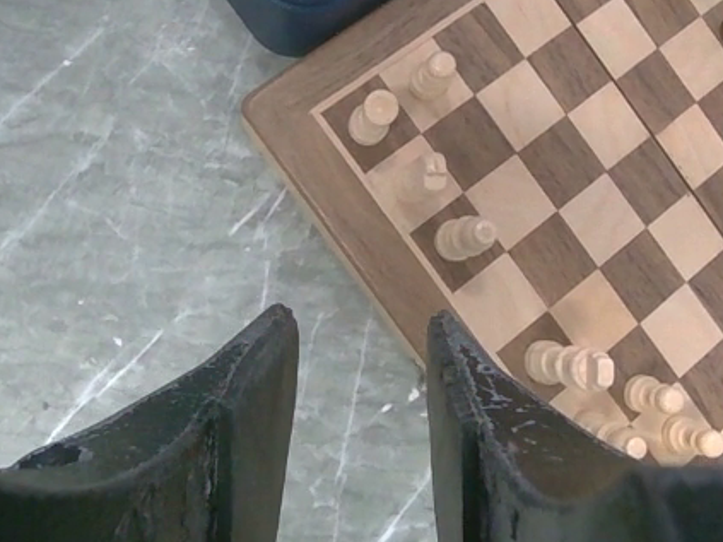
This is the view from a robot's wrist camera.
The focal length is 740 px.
Query: Estimate how far from the lens the surface at <111, 41> is. I need it in millimetres. A rough figure will do.
Result: About 313 millimetres.
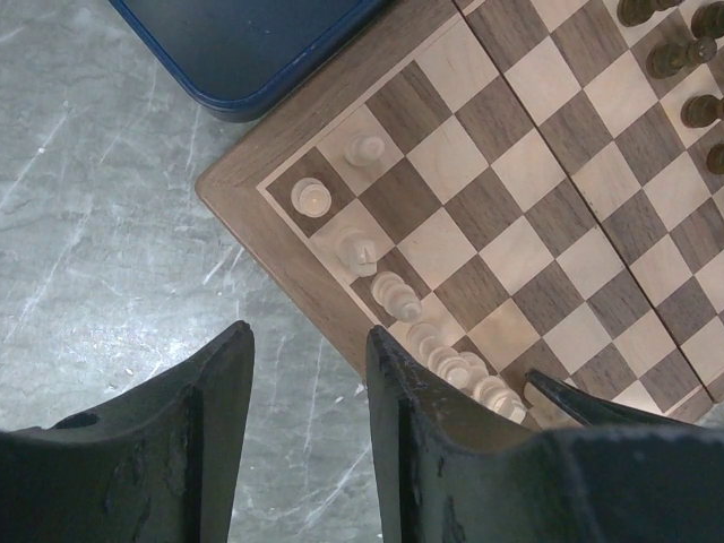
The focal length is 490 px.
Query: Estimate how far from the lens the surface at <479, 377> is. I need it in millimetres. A rough figure will do.
Result: About 261 millimetres.
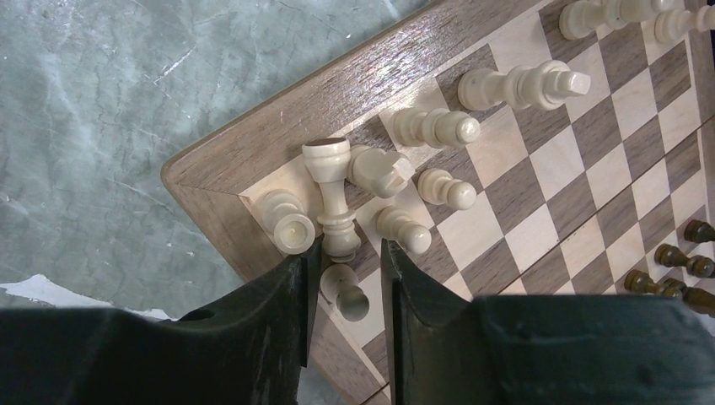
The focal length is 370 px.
Query: Estimate how far from the lens the surface at <223, 20> is. I need it in millimetres. A rough figure will do.
Result: About 144 millimetres.
